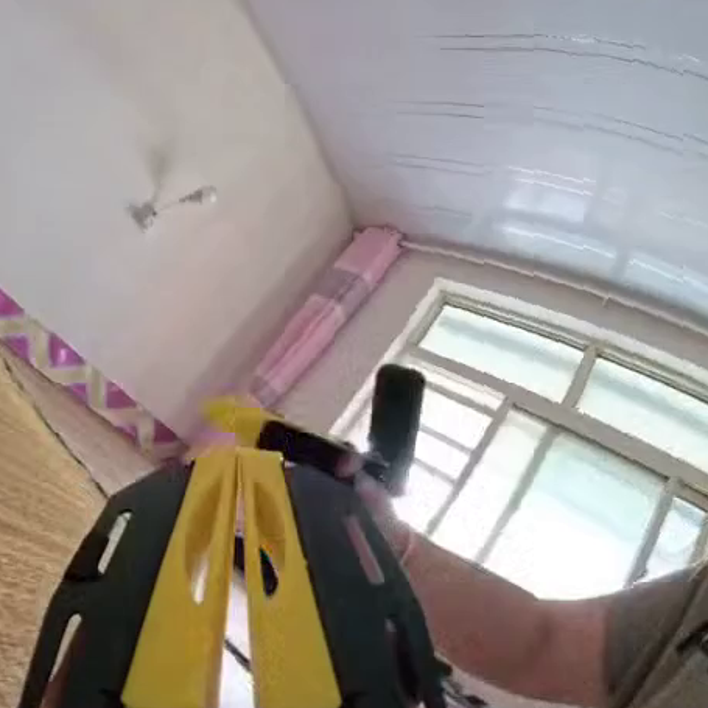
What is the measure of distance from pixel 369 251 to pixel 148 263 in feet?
5.241

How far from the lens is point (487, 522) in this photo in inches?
87.11

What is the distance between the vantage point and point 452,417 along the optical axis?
8.778 ft

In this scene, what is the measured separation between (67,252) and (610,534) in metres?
3.071

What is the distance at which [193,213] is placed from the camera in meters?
2.361

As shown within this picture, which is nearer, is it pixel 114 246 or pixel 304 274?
pixel 114 246

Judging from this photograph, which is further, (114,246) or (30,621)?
(114,246)

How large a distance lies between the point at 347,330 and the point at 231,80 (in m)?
1.763

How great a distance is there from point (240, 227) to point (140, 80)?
105.9 cm

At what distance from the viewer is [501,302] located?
295.4cm

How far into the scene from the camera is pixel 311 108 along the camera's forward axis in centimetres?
277.8

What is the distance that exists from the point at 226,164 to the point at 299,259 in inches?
34.53

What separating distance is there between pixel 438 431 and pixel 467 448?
213 mm

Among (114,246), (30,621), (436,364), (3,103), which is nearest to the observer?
(30,621)

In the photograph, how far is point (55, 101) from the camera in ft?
5.196

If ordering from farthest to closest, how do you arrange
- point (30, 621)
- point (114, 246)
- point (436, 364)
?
point (436, 364) → point (114, 246) → point (30, 621)

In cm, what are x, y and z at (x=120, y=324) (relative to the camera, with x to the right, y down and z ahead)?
(-124.3, -19.9, 215.9)

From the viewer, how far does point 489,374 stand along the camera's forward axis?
2.746 metres

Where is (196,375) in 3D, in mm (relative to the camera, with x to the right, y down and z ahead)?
(-982, 121, 2644)

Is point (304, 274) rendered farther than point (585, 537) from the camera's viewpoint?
Yes

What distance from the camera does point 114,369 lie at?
2178mm

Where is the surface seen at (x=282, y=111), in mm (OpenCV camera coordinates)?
(-380, -1599, 2679)

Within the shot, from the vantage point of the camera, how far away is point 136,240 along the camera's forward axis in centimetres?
211.5
